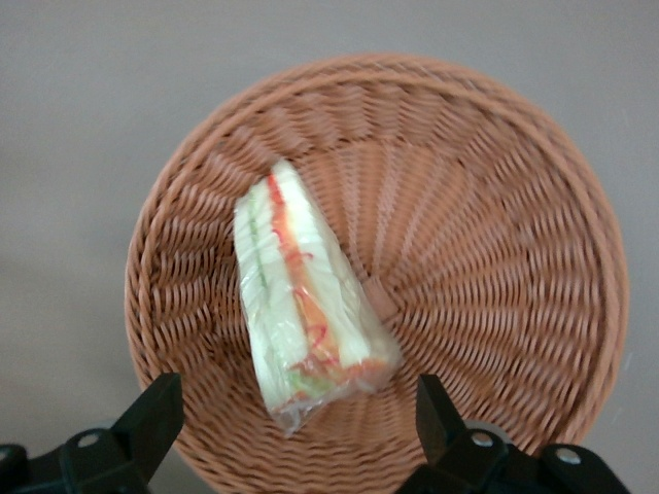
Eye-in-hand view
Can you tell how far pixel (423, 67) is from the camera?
Around 8.5 in.
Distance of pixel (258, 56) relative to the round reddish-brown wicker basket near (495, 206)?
7.3 in
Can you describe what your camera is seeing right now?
A wrapped sandwich lies in a round woven basket on a plain grey surface, with two black gripper fingers reaching in from the bottom of the view.
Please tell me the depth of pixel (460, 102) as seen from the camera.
The depth is 8.8 in.
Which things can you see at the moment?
I can see a wicker basket, a wrapped sandwich, a grey surface and my black gripper fingers.
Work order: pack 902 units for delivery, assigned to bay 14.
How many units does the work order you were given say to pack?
902 units
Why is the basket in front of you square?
The basket isn't square; it's round.
